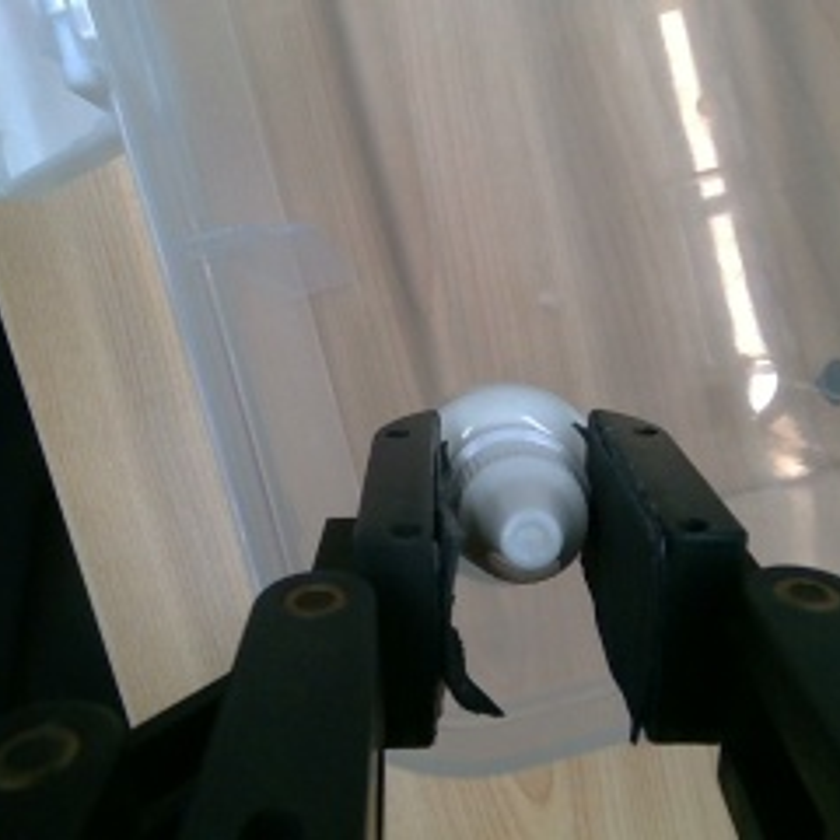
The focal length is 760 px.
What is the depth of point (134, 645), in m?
0.232
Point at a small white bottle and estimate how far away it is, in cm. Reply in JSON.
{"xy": [512, 481], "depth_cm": 9.5}
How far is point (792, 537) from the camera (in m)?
0.235
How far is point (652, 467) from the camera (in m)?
0.089
